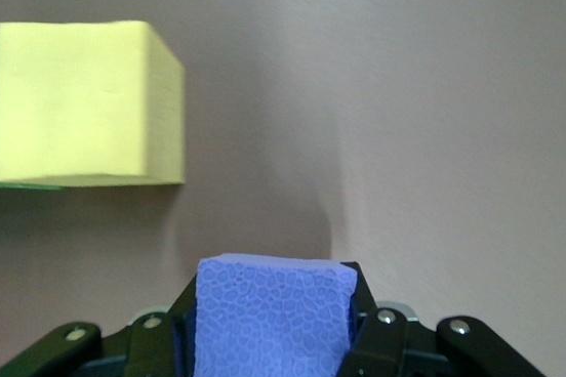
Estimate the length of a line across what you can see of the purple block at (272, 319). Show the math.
True span ≈ 4.7 cm
Endpoints: (197, 317), (347, 322)
Apparent span = √((347 - 197)² + (322 - 317)²) = 150 px
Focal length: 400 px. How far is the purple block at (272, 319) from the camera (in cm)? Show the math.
Distance = focal length × true span / apparent span = 400 × 4.7 / 150 = 12.5 cm
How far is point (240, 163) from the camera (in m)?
0.213
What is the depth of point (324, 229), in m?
0.210
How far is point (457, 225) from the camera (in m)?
0.214
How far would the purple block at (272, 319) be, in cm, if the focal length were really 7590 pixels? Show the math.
Distance = focal length × true span / apparent span = 7590 × 4.7 / 150 = 237.8 cm
